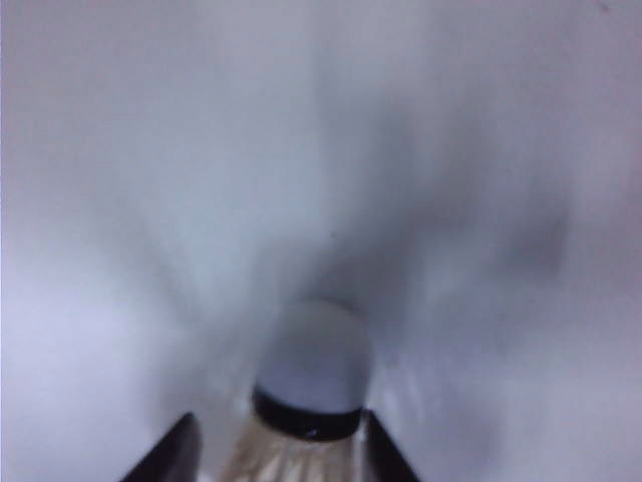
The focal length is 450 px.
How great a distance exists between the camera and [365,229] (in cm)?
10.4

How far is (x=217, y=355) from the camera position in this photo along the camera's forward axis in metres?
0.128

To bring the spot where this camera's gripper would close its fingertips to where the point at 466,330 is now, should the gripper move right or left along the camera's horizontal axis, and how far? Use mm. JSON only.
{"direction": "right", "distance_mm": 42}

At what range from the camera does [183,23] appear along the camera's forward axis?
3.74 inches

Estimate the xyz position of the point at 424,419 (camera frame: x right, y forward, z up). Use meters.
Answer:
(0.026, 0.121, -0.047)

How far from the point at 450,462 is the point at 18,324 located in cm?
13.3

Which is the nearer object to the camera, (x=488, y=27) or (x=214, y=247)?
(x=488, y=27)

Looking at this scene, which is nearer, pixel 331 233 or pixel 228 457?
pixel 331 233

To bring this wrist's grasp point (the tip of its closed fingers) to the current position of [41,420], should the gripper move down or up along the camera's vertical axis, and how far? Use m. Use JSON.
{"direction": "down", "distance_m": 0.024}

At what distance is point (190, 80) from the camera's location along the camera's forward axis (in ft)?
0.326

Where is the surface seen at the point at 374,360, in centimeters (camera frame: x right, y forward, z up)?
(1.2, 11.7, -3.1)

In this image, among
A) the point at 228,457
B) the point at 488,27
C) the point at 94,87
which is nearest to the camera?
the point at 488,27

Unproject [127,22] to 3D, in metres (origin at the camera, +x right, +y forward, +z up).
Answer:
(-0.042, 0.097, 0.046)

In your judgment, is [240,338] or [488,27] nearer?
[488,27]

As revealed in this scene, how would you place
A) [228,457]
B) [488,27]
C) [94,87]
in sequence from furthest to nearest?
[228,457]
[94,87]
[488,27]

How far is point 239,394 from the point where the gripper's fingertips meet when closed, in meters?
0.040

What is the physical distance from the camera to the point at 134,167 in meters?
0.110

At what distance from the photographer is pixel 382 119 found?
0.308 feet

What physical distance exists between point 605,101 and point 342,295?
6.7 centimetres

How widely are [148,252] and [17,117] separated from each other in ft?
0.147

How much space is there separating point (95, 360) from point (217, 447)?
0.149 ft

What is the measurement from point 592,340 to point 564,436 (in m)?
0.029

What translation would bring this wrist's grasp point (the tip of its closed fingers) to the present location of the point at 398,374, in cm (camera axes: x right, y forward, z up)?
(2.7, 2.2, 0.3)

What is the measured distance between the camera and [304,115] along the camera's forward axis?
9.7 centimetres

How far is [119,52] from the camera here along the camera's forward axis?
10.0 cm

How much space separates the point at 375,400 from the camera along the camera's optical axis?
12.2 centimetres

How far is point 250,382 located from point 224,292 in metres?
0.029
